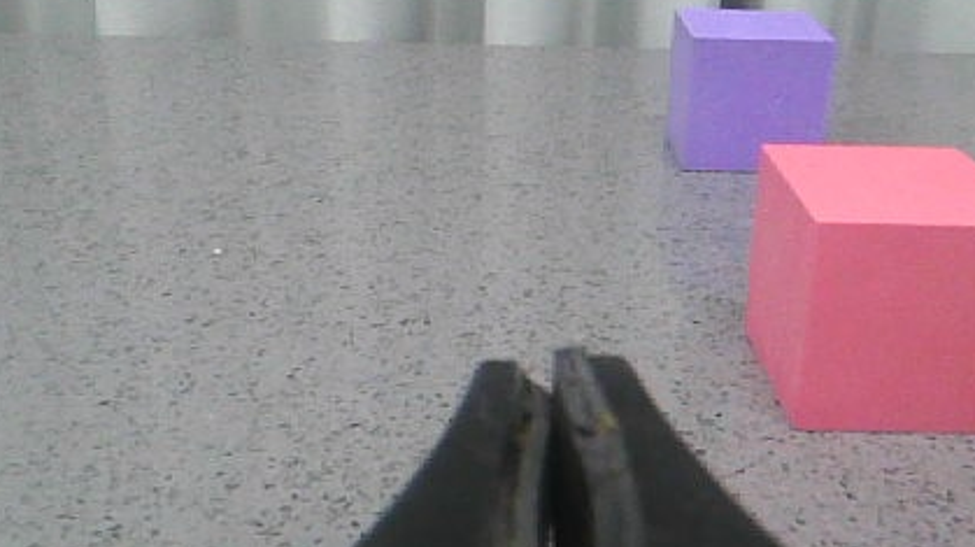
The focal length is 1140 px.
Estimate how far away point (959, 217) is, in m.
0.289
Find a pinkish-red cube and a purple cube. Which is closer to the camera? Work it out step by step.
Pinkish-red cube: at (899, 261), depth ≈ 28.9 cm
Purple cube: at (748, 68), depth ≈ 48.2 cm
Comparison: 28.9 < 48.2
Closer to the camera: pinkish-red cube
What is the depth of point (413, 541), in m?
0.082
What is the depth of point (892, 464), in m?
0.292
